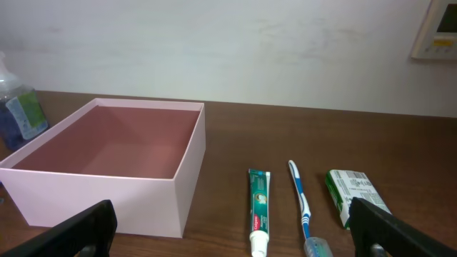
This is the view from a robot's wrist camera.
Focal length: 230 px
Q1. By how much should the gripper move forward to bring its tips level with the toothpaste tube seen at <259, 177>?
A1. 0.216 m.

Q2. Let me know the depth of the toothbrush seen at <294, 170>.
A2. 0.369 m.

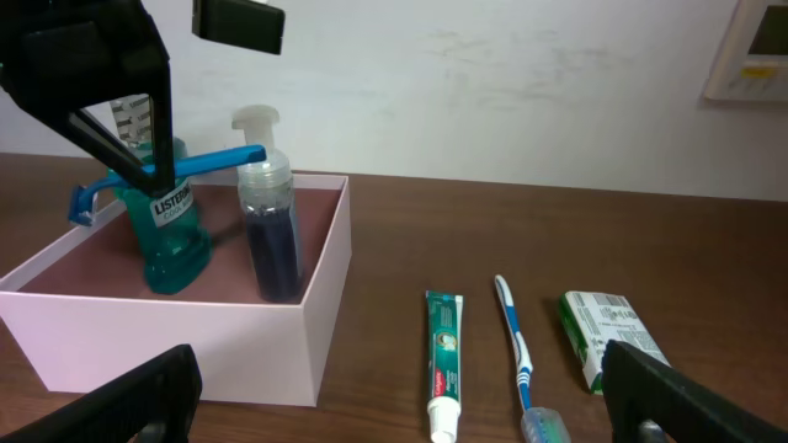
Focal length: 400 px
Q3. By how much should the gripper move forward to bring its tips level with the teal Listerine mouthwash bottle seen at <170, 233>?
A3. 0.241 m.

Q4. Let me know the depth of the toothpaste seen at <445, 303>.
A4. 0.356 m.

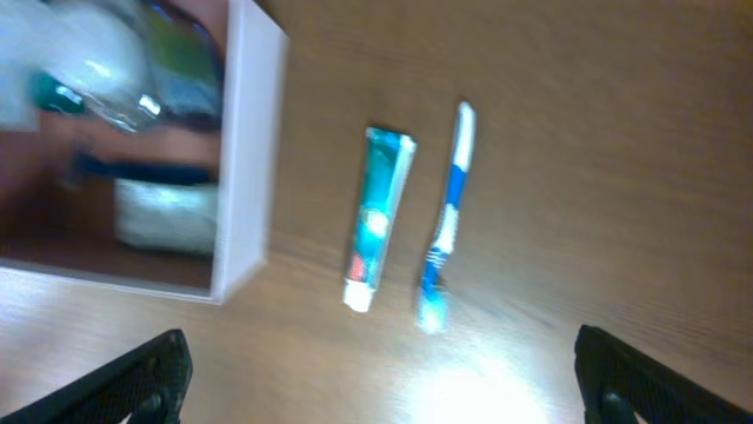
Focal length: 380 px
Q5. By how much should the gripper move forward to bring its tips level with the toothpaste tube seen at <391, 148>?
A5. 0.227 m.

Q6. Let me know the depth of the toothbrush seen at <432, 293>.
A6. 0.329 m.

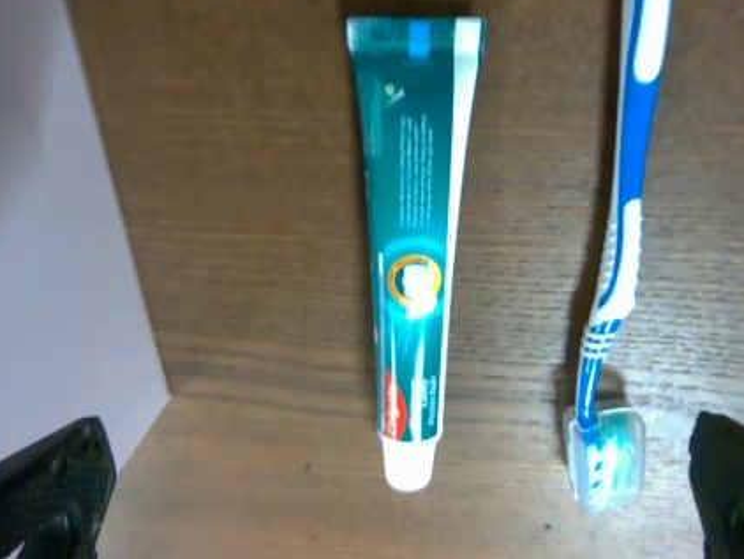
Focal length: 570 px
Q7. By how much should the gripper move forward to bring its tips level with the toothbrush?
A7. 0.068 m.

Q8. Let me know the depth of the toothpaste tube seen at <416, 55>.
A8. 0.147 m.

